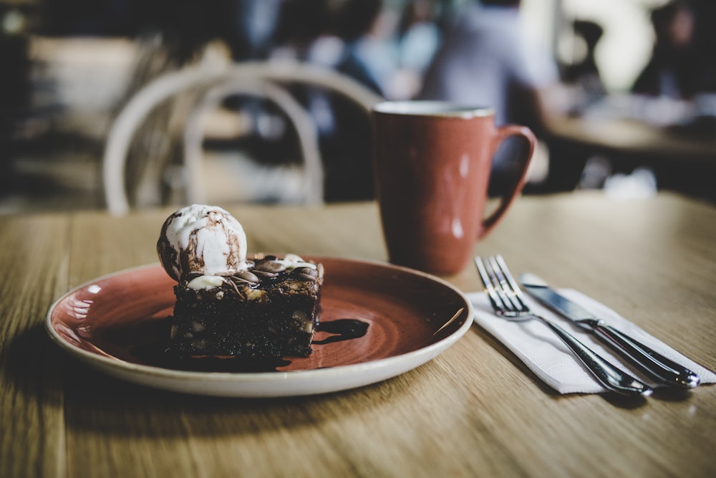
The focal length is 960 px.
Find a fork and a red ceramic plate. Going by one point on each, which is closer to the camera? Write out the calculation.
Fork: at (520, 311), depth ≈ 52.2 cm
Red ceramic plate: at (332, 363), depth ≈ 44.6 cm
Depths: 44.6 < 52.2
Closer: red ceramic plate
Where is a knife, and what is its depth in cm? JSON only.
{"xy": [613, 336], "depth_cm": 48.2}
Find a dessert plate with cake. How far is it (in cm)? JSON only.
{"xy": [255, 317], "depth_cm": 46.1}
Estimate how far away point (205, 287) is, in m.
0.461
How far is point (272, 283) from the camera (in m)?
0.472
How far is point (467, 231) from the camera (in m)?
0.612
